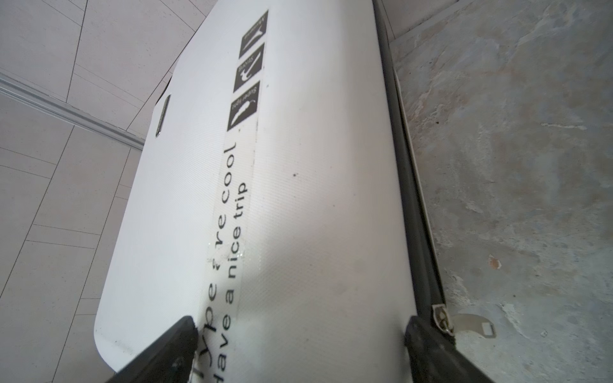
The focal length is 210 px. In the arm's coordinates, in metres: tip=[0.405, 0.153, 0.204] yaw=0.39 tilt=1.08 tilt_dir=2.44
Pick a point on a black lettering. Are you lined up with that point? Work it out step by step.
Black lettering: at (240, 212)
Going straight down, the gripper lands at: (292, 329)
Gap right in the image ≈ -0.007 m
Gap up in the image ≈ 0.045 m
Image right, in the arm's axes = (cos(yaw), sin(yaw)) = (cos(0.39), sin(0.39)) = (0.925, 0.380)
Image up, in the arm's axes = (-sin(yaw), cos(yaw)) = (-0.380, 0.925)
Move = gap right × image right + gap up × image up = -0.007 × (0.925, 0.380) + 0.045 × (-0.380, 0.925) = (-0.024, 0.039) m
Target = tip + move = (0.405, 0.153) + (-0.024, 0.039) = (0.381, 0.192) m
Distance to move = √((-0.024)² + 0.039²) = 0.046 m
Lined up (within 0.02 m)? 0.046 ≥ 0.02, so no
